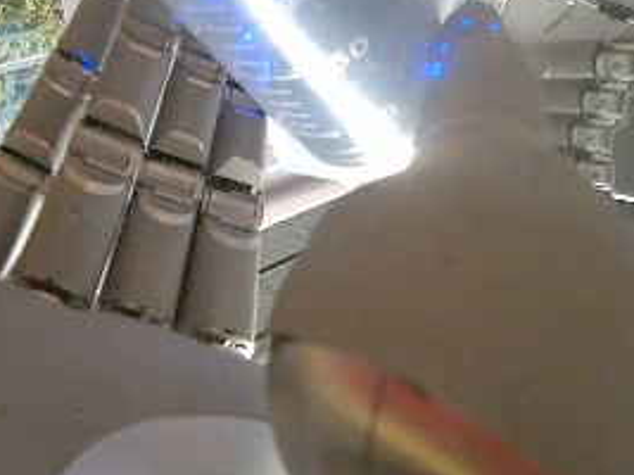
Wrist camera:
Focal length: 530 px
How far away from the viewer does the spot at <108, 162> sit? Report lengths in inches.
Roughly 3.9 inches

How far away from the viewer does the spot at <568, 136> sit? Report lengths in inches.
Roughly 14.0 inches

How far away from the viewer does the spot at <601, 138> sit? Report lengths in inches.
Roughly 13.5 inches

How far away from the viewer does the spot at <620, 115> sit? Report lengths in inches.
Roughly 13.1 inches

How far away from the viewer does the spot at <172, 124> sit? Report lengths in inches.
Roughly 4.4 inches

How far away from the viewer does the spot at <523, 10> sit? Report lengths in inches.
Roughly 80.0 inches

